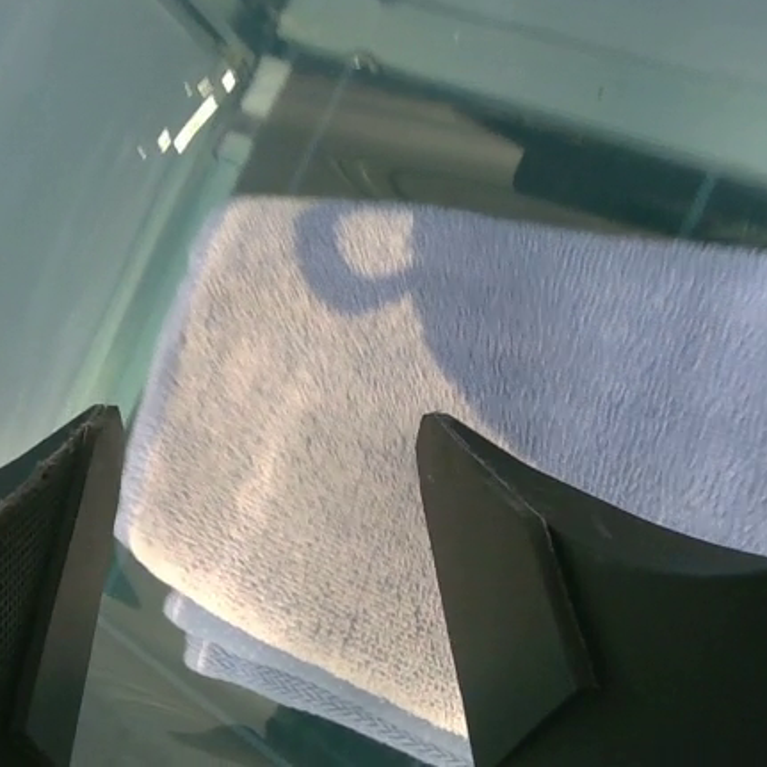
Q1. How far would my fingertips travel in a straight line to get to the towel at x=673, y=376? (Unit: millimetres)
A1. approx 101 millimetres

